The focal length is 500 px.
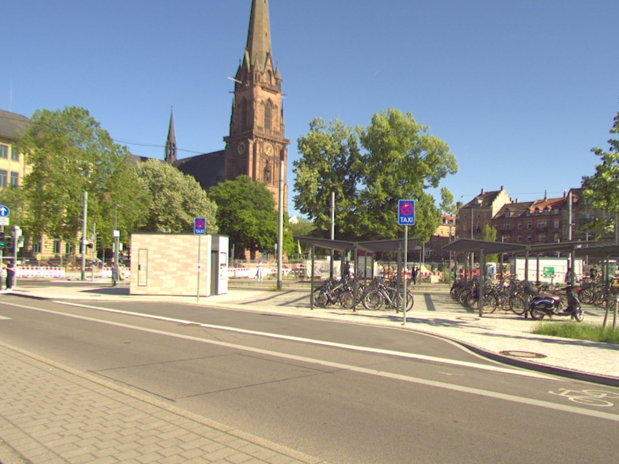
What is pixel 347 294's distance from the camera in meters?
17.8

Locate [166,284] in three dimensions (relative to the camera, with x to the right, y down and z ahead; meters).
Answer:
(-6.46, 2.37, 23.58)

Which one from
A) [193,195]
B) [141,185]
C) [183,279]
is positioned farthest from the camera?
[193,195]

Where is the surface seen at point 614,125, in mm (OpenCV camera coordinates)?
(7518, -2569, 11955)

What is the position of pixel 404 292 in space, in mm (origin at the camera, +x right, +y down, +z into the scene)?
(3367, 2083, 17474)

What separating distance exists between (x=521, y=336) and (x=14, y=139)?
7145 centimetres

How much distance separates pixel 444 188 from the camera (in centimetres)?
6279

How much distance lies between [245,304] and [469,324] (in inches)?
365

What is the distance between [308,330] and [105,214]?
62.8 metres

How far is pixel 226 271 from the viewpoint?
1015 inches

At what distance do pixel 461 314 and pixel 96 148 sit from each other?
6001 cm

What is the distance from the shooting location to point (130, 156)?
70610mm

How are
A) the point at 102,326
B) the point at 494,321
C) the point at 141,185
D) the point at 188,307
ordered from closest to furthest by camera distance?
the point at 102,326 < the point at 494,321 < the point at 188,307 < the point at 141,185

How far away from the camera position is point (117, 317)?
1515 centimetres

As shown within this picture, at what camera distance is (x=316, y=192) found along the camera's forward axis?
6044 cm

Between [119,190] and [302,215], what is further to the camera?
[119,190]

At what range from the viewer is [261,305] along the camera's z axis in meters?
19.8

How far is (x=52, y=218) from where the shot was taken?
6299cm

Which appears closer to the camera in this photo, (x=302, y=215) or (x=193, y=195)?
(x=302, y=215)

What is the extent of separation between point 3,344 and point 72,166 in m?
61.8

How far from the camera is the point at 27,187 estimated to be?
216 feet

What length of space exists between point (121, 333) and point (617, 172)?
11.8 meters
